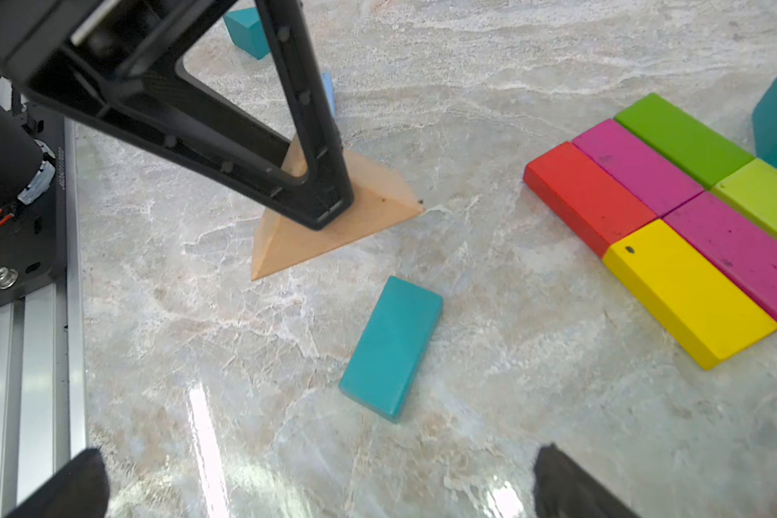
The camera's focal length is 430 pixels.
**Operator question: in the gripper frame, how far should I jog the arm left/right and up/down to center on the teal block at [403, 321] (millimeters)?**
right 36 millimeters, then down 49 millimeters

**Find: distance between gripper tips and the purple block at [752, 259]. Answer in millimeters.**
roughly 223 millimeters

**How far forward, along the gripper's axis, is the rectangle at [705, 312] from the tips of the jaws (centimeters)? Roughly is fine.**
roughly 9 centimeters

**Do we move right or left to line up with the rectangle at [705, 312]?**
right

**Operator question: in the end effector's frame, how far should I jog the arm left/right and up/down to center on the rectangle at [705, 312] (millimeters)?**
right 165 millimeters, then down 30 millimeters

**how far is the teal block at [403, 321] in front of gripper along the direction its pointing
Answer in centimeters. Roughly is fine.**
roughly 11 centimeters

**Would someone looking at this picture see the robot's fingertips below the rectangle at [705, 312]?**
yes

